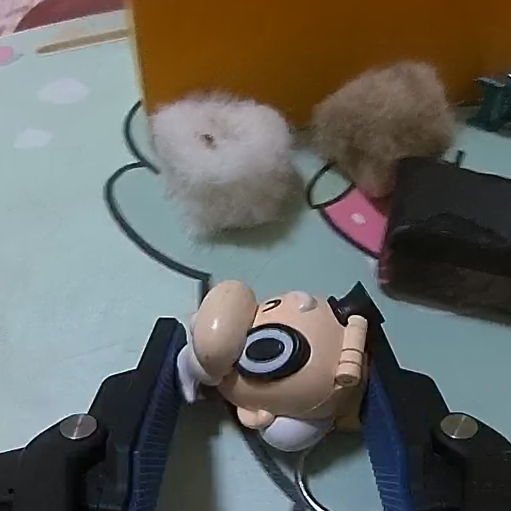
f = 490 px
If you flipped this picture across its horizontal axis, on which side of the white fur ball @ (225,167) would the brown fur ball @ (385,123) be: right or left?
Right
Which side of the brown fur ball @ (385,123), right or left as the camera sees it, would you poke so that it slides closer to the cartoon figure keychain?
Right
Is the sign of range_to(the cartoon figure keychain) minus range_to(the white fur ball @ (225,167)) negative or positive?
Negative
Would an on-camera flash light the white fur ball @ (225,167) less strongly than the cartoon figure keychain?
Yes
